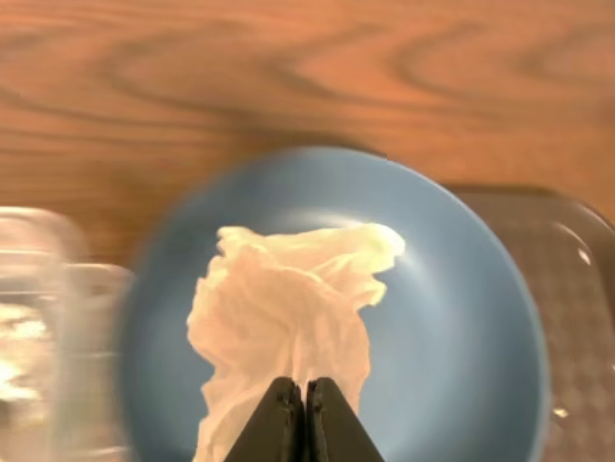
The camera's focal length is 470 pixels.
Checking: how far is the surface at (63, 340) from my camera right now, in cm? 23.7
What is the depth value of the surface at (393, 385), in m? 0.256
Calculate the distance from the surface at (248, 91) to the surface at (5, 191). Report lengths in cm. 15.9
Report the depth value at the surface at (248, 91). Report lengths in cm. 31.2
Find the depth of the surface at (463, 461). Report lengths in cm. 22.7
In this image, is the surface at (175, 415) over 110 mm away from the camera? yes
